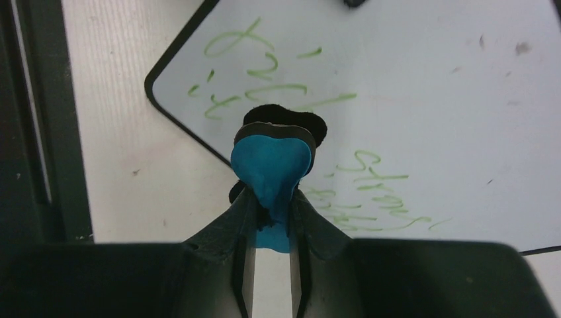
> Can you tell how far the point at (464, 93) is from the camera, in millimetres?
299 millimetres
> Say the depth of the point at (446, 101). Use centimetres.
29.5 centimetres
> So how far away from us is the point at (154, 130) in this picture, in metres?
0.231 metres
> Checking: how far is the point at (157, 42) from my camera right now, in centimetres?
21.8 centimetres
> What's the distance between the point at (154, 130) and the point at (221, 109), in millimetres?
57 millimetres
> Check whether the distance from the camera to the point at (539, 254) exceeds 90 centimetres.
No
